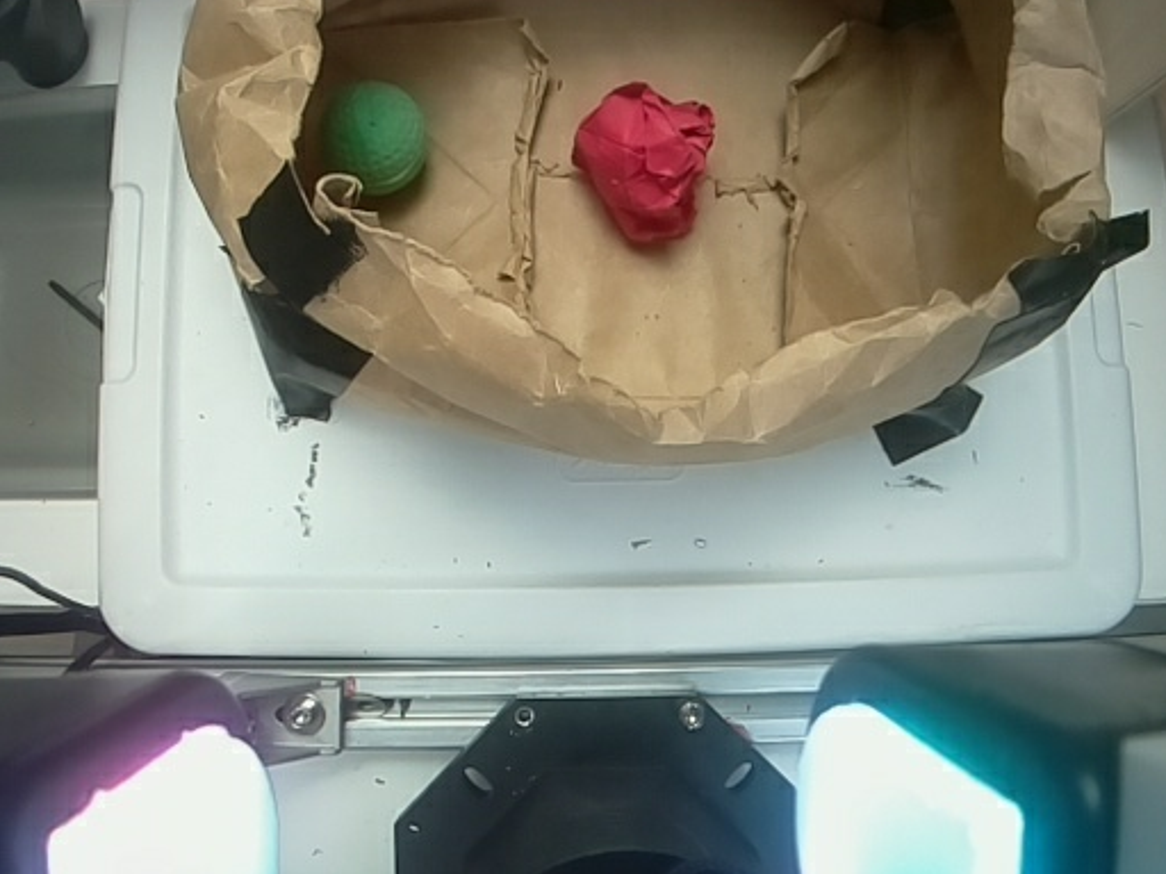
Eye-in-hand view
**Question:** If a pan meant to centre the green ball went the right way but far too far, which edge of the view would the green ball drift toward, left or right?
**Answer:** Right

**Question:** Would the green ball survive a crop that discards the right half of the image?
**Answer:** Yes

